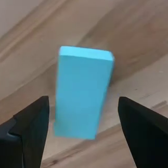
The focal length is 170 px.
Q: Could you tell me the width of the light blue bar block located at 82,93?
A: 3.0 cm.
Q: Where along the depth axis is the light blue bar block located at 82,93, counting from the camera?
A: 10.0 cm.
